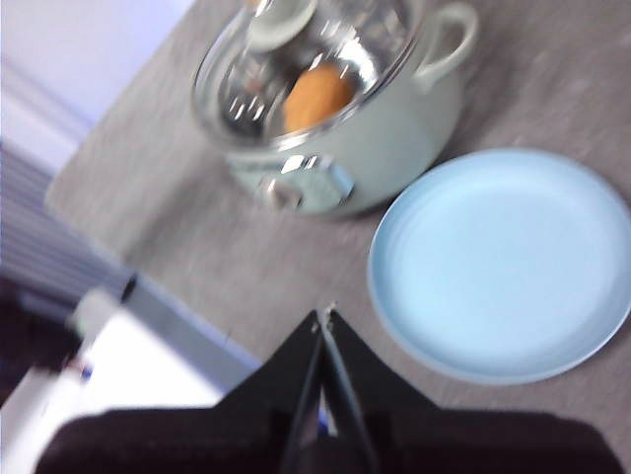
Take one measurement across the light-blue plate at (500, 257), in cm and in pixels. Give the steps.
True size ≈ 19.5 cm
Edge pixels: (499, 149), (499, 383)
Size in pixels = 383 - 149 = 234 px
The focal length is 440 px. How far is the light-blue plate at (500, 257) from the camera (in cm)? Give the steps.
Distance from the camera = focal length · true size / size in pixels = 440 · 19.5 / 234 = 36.7 cm
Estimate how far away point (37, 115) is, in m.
1.281
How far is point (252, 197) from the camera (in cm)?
53.9
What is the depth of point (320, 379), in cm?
11.4
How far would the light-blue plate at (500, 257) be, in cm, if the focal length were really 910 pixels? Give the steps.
Distance from the camera = focal length · true size / size in pixels = 910 · 19.5 / 234 = 75.8 cm
